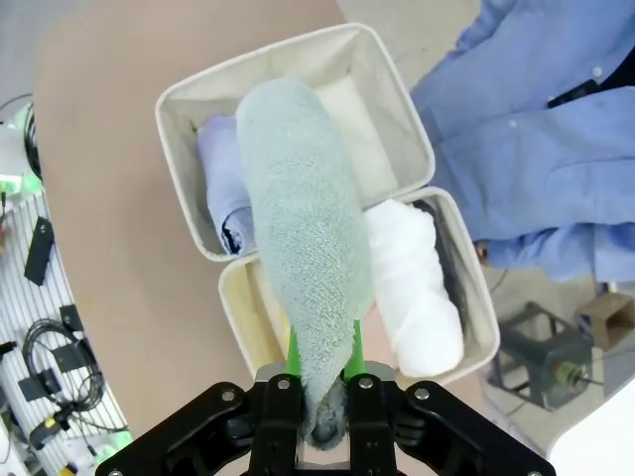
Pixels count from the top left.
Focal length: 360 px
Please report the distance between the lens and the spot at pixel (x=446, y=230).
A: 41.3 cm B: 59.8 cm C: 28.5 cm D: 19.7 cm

A

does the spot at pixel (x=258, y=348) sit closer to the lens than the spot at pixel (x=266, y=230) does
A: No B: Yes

A

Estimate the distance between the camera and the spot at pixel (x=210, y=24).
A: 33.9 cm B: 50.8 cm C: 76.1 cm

B

